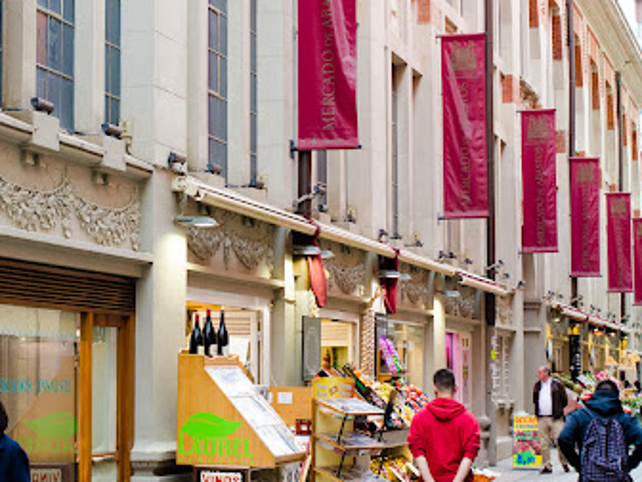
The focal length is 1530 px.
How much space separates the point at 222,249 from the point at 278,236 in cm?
193

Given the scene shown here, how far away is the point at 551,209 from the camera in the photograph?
116 feet

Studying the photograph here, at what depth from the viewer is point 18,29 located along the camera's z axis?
12830mm

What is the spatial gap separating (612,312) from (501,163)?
2190 centimetres

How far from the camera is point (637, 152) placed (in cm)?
6571

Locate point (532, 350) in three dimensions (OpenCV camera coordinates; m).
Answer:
(5.07, 2.64, 37.45)

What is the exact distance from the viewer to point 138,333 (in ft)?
49.4

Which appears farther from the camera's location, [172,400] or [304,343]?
[304,343]

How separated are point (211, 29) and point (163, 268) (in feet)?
12.0

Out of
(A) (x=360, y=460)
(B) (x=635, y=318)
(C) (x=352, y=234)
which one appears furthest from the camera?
(B) (x=635, y=318)

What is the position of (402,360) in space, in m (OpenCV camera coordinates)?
(1.29, 1.91, 24.73)

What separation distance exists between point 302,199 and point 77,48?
5809mm

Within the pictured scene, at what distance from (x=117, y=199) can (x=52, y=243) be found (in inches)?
57.9

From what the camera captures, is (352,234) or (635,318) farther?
(635,318)

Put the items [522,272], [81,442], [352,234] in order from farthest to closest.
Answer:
[522,272]
[352,234]
[81,442]

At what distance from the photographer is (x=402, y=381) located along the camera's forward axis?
73.5ft

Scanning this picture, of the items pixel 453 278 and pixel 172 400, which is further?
pixel 453 278

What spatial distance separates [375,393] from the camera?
19671 mm

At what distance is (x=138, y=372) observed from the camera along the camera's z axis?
14998mm

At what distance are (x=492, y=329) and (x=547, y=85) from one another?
1093 cm

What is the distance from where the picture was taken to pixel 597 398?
39.0ft

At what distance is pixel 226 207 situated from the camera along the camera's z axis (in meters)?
16.2

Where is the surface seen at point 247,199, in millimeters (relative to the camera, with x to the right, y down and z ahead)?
(-812, -454, 16902)
